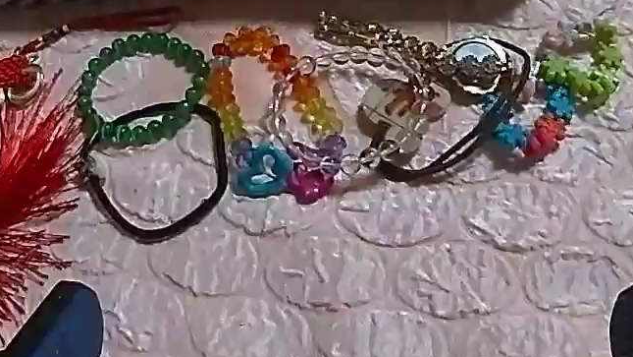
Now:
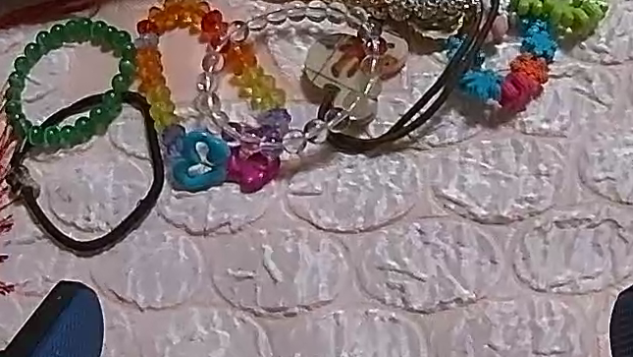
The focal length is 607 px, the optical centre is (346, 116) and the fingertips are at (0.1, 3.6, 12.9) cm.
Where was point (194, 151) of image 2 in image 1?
[261, 163]
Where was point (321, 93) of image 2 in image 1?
[374, 127]
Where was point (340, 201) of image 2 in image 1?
[383, 219]
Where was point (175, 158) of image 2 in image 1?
[241, 167]
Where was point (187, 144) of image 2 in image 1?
[255, 156]
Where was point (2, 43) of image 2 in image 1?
[76, 44]
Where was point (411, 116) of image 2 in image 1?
[449, 155]
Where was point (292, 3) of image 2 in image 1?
[355, 47]
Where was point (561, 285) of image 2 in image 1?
[562, 307]
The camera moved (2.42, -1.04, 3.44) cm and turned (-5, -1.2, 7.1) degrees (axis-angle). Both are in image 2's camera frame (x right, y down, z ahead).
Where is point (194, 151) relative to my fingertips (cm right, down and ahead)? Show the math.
Match in image 1: (261, 163)
Lens distortion: small
Without the rotation = (261, 163) rotated by (5, 1.2, -7.1) degrees = (277, 119)
Parallax in x = 277 − 194 = 83 px
Pixels from centre = 277 − 346 = -69 px
Depth = (focal length × move right − pixels from centre × move ahead) / parallax = (607 × 2.42 − (-69) × 3.44) / 83 = (1468.94 − (-237.36)) / 83 = 1706.3 / 83 = 20.6 cm
Right of the camera = (x − centre x) × depth / focal length = (194 − 346) × 20.6 / 607 = -5.2 cm
Down from the camera = (y − centre y) × depth / focal length = (151 − 116) × 20.6 / 607 = 1.2 cm
Offset = (right, down, depth) − fingertips = (-5.2, 1.2, 20.6) − (0.1, 3.6, 12.9) = (-5.3, -2.4, 7.7) cm
Between the fingers? no
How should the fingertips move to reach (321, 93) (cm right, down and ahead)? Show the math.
Match in image 1: (374, 127)
Lens distortion: small
Without the rotation = (374, 127) rotated by (5, 1.2, -7.1) degrees = (385, 70)
Parallax in x = 385 − 321 = 64 px
Pixels from centre = 385 − 346 = 39 px
Depth = (focal length × move right − pixels from centre × move ahead) / parallax = (607 × 2.42 − 39 × 3.44) / 64 = (1468.94 − 134.16) / 64 = 1334.78 / 64 = 20.9 cm
Right of the camera = (x − centre x) × depth / focal length = (321 − 346) × 20.9 / 607 = -0.9 cm
Down from the camera = (y − centre y) × depth / focal length = (93 − 116) × 20.9 / 607 = -0.8 cm
Offset = (right, down, depth) − fingertips = (-0.9, -0.8, 20.9) − (0.1, 3.6, 12.9) = (-1.0, -4.4, 8.0) cm
Between the fingers? no
